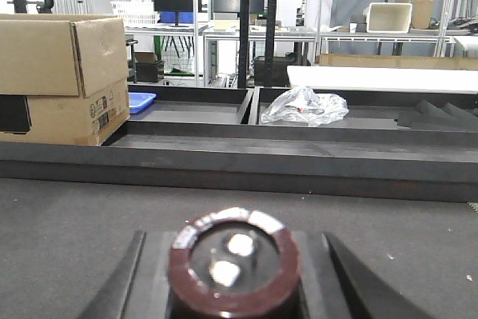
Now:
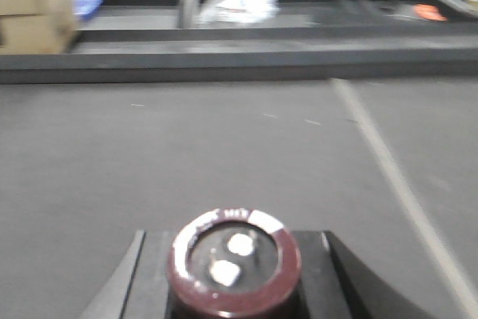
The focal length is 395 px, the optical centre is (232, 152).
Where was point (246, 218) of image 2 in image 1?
moved
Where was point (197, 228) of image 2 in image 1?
moved
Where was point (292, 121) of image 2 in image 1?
hidden
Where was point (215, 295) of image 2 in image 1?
moved
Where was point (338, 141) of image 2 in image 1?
[427, 292]
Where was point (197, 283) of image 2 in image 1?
moved
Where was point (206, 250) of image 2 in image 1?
moved
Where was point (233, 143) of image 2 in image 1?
hidden
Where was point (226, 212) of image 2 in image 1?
moved
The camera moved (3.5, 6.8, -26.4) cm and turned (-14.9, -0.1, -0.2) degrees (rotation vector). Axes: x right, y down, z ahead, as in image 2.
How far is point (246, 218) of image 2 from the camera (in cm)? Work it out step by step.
Match in image 1: it moved, so can't triangulate
Estimated depth ≈ 10.2 cm
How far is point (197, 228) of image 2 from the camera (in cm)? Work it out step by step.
Match in image 1: it moved, so can't triangulate
Estimated depth ≈ 9.9 cm
